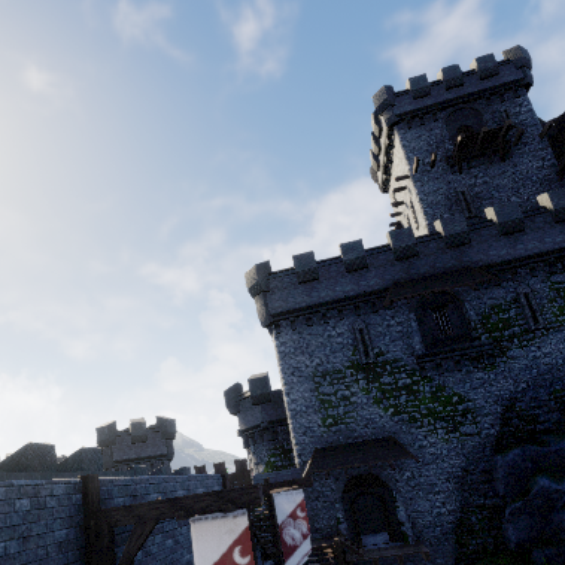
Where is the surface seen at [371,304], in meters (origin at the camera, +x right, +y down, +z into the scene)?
(5.30, 1.52, 29.58)

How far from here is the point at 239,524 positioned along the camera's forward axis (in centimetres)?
815

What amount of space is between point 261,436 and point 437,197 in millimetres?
22039

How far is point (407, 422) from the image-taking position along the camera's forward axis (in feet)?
88.2

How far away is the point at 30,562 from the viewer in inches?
255

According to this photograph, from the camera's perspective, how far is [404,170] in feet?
132

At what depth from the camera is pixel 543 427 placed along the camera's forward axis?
25.4 meters

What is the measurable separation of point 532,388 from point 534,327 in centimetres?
343

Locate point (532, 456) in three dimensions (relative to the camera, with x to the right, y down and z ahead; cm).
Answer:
(1184, 844, 2324)

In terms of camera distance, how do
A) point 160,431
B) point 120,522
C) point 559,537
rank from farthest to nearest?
point 160,431
point 559,537
point 120,522

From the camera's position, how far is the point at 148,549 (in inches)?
404

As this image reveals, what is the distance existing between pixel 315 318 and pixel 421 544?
13.6 m

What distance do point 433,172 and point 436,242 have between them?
34.8ft

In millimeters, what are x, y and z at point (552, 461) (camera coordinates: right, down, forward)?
(12588, 8543, 22986)

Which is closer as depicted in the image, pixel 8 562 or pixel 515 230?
pixel 8 562

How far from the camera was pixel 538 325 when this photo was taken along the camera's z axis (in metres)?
27.8

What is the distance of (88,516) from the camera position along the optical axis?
26.4ft

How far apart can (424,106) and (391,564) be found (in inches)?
1301

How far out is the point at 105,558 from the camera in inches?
305

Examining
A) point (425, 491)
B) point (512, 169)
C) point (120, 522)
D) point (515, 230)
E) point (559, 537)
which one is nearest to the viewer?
point (120, 522)

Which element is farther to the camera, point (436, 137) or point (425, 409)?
point (436, 137)

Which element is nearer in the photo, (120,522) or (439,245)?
(120,522)

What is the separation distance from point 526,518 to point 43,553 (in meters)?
21.8
